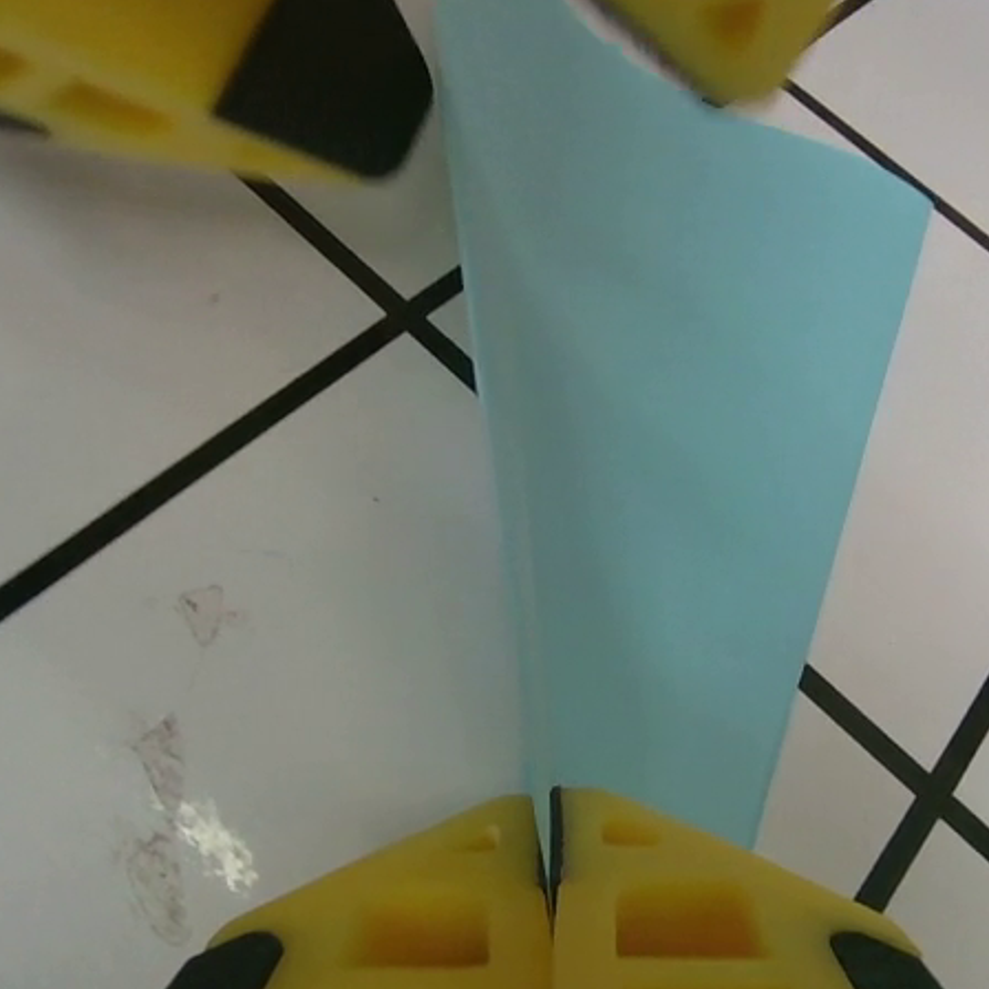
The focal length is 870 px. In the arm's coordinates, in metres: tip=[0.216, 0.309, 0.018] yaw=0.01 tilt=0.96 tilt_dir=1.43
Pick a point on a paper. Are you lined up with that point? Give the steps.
Paper: at (678, 429)
Where the gripper would land if it went straight down: (534, 857)
Gap right in the image ≈ 0.023 m
Gap up in the image ≈ 0.060 m
Image right, in the arm's axes = (cos(yaw), sin(yaw)) = (cos(0.01), sin(0.01)) = (1.000, 0.010)
Image up, in the arm's axes = (-sin(yaw), cos(yaw)) = (-0.010, 1.000)
Move = gap right × image right + gap up × image up = 0.023 × (1.000, 0.010) + 0.060 × (-0.010, 1.000) = (0.022, 0.060) m
Target = tip + move = (0.216, 0.309) + (0.022, 0.060) = (0.238, 0.369) m
Length of the move = √(0.022² + 0.060²) = 0.064 m
Lined up (within 0.02 m)? 0.064 ≥ 0.02, so no
